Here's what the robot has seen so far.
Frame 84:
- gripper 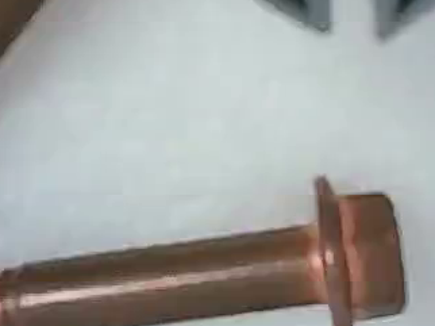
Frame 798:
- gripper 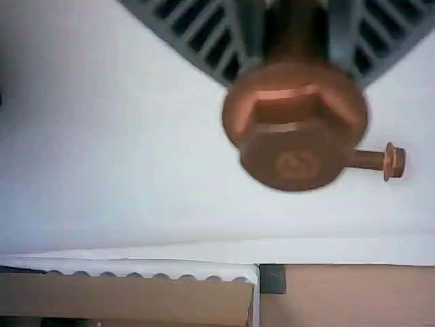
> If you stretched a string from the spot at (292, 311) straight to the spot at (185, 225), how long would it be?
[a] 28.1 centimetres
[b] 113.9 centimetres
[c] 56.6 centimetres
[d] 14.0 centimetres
d
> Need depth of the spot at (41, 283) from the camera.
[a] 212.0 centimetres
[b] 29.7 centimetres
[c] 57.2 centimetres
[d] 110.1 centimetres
b
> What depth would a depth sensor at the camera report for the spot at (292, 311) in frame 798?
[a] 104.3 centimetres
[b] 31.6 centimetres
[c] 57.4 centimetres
b
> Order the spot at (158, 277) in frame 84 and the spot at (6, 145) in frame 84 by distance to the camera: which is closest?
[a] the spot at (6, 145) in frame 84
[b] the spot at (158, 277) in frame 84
b
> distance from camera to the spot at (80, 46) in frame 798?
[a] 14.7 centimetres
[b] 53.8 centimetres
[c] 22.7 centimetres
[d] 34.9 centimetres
d
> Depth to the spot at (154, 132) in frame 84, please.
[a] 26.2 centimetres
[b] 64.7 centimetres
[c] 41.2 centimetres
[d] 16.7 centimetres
d
